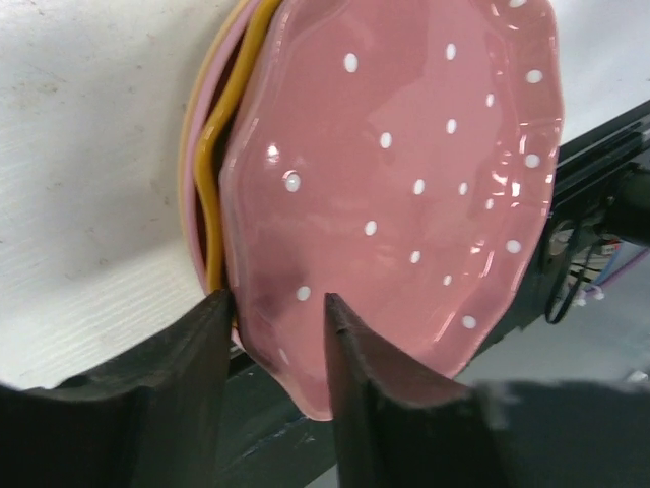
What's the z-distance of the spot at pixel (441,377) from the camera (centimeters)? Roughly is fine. 8 cm
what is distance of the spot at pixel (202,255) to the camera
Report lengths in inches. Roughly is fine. 6 in
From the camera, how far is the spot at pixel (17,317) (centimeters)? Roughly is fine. 16 cm
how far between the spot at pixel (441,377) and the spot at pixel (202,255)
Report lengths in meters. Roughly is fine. 0.10 m
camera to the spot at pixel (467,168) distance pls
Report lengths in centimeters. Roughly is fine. 21 cm
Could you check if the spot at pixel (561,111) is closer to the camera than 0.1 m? no
